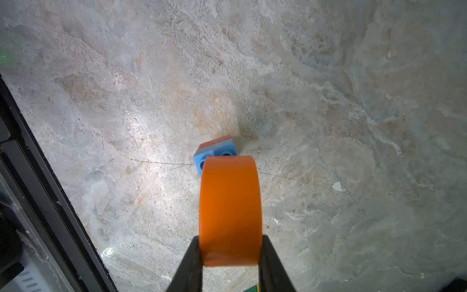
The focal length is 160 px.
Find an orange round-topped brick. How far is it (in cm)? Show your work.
Location: (231, 221)
Opposite edges: (199, 211), (261, 210)
Apparent size = sqrt((261 - 199)**2 + (211 - 210)**2) = 62 px
Actual size ~ 3.0 cm
Depth = focal length * actual size / apparent size = 160 * 3.0 / 62 = 7.7 cm
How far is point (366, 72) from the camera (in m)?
0.232
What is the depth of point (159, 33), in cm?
20.3
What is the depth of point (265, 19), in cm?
20.9
